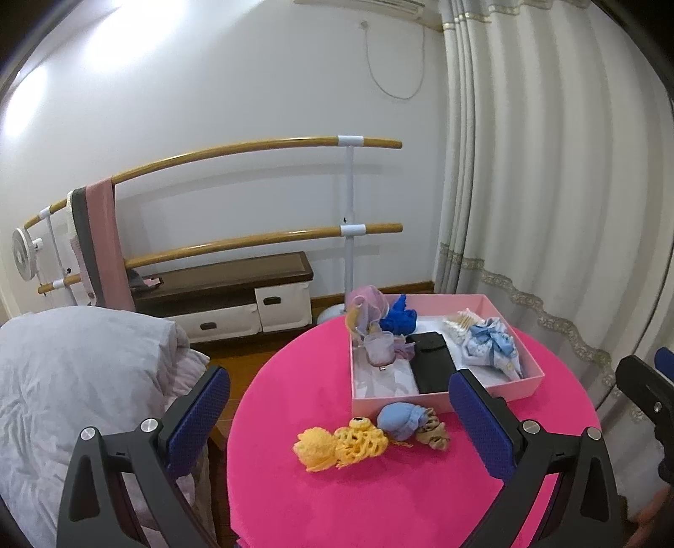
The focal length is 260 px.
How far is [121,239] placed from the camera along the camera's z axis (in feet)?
4.04

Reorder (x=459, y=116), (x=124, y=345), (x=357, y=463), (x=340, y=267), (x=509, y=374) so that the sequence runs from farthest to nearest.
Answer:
1. (x=340, y=267)
2. (x=459, y=116)
3. (x=124, y=345)
4. (x=509, y=374)
5. (x=357, y=463)

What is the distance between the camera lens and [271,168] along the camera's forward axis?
133.5cm

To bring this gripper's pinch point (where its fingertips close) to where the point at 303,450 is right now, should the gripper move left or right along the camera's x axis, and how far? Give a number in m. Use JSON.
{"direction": "left", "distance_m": 0.037}

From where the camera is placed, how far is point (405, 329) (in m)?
0.43

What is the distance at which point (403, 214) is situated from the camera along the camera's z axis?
1.71m

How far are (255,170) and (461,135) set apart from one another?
1.23 m

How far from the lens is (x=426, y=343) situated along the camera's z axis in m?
0.39

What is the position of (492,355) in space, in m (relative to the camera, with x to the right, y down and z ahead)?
(0.233, 0.089, 0.340)

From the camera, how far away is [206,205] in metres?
1.33

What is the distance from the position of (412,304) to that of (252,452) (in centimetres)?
37.6

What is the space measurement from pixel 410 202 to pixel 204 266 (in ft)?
4.67

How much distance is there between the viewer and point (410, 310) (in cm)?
44.7

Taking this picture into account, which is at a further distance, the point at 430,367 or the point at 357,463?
the point at 430,367

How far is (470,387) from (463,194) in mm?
1555

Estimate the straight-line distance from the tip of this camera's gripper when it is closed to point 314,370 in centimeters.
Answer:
27.5

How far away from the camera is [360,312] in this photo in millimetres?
375

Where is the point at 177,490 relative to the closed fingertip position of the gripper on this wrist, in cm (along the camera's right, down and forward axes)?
(-4.1, 1.6, -8.6)

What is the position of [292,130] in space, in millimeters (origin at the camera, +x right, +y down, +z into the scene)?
(-258, -938, 1260)

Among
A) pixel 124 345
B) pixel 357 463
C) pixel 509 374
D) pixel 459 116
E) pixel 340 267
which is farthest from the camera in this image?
pixel 340 267

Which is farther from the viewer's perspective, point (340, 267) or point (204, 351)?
point (340, 267)

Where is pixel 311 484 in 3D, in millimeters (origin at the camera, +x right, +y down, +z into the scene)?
(-29, 205, 230)

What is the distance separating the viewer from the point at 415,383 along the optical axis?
34.7cm

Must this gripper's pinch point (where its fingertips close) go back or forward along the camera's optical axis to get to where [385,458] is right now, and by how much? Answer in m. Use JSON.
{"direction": "forward", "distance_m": 0.127}

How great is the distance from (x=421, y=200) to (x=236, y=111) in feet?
4.36

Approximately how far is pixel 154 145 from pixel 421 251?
1964 mm

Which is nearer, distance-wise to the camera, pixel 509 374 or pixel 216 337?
pixel 509 374
